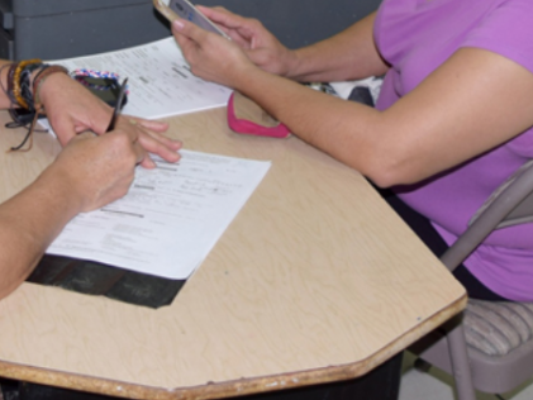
Let me know the depth of the beaded bracelet at pixel 25,91. Roughly is fine. Tell me briefly. Answer: In this image, the depth of the beaded bracelet at pixel 25,91 is roughly 2.1 m.
What's the distance from my viewpoint to the document on table at pixel 165,215? Roughly is fine. Tell me briefly. Answer: The depth of the document on table at pixel 165,215 is 1.9 m.
